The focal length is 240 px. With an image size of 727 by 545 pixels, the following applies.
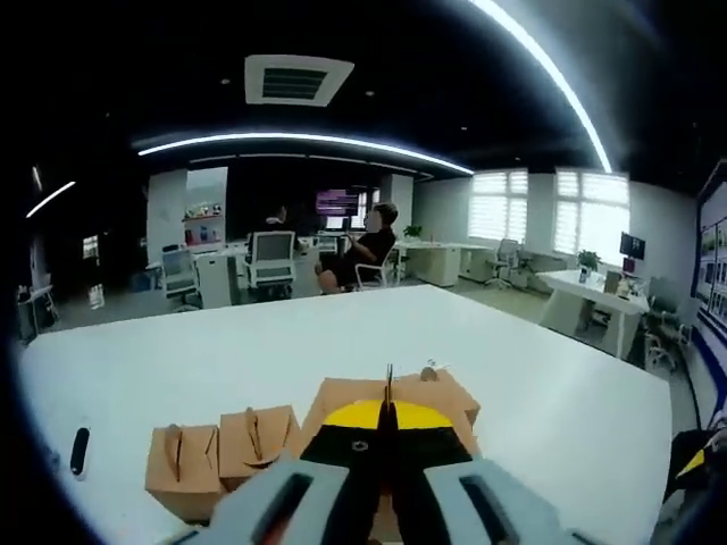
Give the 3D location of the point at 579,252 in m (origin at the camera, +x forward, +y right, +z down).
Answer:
(2.194, 2.457, -0.484)

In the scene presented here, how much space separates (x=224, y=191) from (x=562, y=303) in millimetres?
4973

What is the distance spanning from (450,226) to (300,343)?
554.4 cm

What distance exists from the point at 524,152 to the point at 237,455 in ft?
15.98

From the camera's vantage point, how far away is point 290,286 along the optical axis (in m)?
2.59

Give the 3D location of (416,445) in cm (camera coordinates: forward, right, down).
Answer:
(6.9, 1.2, 5.2)

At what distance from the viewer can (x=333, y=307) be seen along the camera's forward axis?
839mm

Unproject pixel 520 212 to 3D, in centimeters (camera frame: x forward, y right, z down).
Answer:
(408.7, 281.8, -159.4)

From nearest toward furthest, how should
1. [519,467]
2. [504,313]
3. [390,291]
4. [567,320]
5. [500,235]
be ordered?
[519,467] < [504,313] < [390,291] < [567,320] < [500,235]

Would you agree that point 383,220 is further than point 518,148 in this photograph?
No

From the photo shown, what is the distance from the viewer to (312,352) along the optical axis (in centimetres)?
53.5

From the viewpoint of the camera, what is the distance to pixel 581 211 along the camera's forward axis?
3.06m

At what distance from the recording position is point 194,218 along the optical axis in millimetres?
2631

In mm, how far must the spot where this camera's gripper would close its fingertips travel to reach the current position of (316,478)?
77

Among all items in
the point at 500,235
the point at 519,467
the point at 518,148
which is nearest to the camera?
the point at 519,467

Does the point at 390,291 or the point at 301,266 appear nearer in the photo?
the point at 390,291

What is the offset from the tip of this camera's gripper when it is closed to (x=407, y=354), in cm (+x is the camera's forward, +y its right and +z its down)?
(42.2, 6.3, 9.7)

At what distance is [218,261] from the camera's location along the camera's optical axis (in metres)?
2.35

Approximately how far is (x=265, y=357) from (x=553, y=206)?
16.280ft

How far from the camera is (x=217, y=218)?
286.4cm

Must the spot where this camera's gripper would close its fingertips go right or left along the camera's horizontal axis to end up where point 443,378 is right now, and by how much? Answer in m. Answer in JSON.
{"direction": "right", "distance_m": 0.091}

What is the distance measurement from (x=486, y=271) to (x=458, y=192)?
2136 mm

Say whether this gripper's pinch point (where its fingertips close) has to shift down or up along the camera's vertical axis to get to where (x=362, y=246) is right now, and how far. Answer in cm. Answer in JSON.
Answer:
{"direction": "up", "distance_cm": 48.9}

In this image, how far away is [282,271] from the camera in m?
2.37

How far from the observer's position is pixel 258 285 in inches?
87.03

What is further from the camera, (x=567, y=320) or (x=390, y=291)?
(x=567, y=320)

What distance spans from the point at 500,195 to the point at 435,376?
5.26 metres
